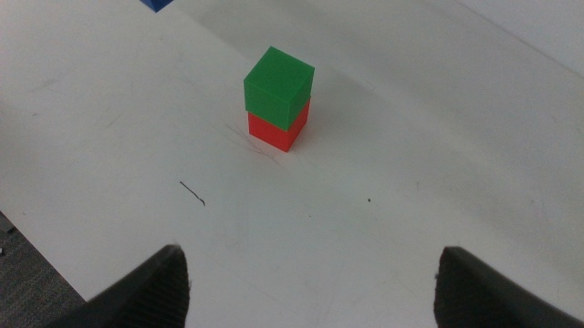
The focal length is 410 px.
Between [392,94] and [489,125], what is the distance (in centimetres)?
12.3

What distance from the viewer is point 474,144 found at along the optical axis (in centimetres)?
49.4

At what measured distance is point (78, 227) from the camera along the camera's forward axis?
0.41 meters

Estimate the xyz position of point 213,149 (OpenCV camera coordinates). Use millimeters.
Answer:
(-80, -18, 460)

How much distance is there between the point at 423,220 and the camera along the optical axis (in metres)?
0.44

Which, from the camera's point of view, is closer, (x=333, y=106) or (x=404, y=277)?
(x=404, y=277)

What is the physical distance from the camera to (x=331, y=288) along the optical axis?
1.308ft

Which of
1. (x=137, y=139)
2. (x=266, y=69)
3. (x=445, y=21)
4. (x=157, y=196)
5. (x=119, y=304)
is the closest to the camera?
(x=119, y=304)

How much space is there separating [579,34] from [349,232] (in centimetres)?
40.6

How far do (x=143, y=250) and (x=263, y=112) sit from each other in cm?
17.9

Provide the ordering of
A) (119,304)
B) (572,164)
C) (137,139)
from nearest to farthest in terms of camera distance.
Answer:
(119,304)
(137,139)
(572,164)

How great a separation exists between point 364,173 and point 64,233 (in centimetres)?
31.4

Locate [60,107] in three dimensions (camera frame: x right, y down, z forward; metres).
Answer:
(-0.255, -0.067, 0.469)

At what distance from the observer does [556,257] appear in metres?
0.43

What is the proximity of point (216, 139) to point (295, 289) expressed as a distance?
7.30 inches

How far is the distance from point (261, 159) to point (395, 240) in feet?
0.55

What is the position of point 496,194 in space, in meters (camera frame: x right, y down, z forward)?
(0.236, 0.032, 0.464)

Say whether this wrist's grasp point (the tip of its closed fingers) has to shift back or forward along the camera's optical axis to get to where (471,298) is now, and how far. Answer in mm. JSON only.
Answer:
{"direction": "back", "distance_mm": 21}

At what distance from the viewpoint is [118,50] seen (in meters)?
0.51

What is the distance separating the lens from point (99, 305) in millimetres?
82

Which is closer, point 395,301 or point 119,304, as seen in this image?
point 119,304

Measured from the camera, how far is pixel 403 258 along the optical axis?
42.0cm

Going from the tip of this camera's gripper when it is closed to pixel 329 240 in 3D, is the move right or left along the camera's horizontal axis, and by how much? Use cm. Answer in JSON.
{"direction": "right", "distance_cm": 3.8}

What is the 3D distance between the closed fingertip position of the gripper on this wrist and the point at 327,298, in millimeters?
293

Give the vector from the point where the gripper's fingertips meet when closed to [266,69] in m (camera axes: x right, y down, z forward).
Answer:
(-0.025, -0.124, 0.275)

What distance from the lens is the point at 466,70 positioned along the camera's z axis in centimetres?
54.8

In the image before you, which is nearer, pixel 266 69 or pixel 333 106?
pixel 266 69
